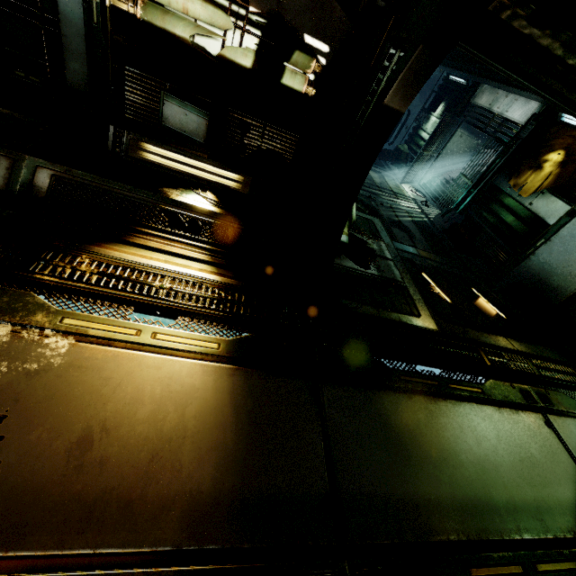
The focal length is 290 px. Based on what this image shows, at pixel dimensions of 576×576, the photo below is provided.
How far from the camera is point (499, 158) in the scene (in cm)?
969

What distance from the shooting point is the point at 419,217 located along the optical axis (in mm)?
10641

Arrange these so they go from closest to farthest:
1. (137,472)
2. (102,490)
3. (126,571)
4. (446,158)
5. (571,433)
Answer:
(126,571) → (102,490) → (137,472) → (571,433) → (446,158)

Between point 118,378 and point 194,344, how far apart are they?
690 mm

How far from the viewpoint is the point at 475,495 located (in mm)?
2855

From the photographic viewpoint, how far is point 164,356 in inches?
105

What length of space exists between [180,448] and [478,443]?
3.28m

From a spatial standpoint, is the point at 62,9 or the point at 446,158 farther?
the point at 446,158

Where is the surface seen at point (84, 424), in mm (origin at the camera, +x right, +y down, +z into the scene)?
(-1489, 996, 2104)

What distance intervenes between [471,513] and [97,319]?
12.9 ft

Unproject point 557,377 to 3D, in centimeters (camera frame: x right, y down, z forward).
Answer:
(464, 154, 496)

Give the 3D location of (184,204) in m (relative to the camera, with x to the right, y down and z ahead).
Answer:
(-1.37, -1.09, 3.79)

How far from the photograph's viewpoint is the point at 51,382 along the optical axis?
7.27 ft

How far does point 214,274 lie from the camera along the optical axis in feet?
12.1

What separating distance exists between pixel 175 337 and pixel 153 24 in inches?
168

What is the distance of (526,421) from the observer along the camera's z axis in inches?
154

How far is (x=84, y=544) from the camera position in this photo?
67.1 inches

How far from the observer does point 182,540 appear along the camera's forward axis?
6.13ft

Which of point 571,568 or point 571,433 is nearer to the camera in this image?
point 571,568

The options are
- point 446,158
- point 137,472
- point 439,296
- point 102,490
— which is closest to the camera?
point 102,490

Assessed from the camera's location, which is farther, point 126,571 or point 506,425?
point 506,425

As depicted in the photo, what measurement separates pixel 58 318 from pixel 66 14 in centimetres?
419

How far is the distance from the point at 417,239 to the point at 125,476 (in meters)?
9.05
